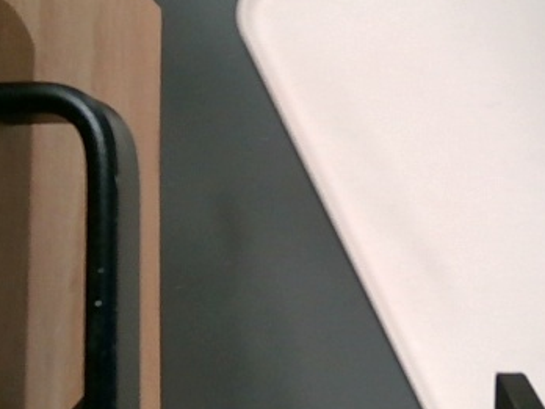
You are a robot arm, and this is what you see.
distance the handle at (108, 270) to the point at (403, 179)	26.7 centimetres
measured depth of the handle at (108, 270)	12.6 centimetres
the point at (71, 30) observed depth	20.2 centimetres
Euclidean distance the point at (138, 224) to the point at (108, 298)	2.0 centimetres
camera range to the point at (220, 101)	40.0 centimetres
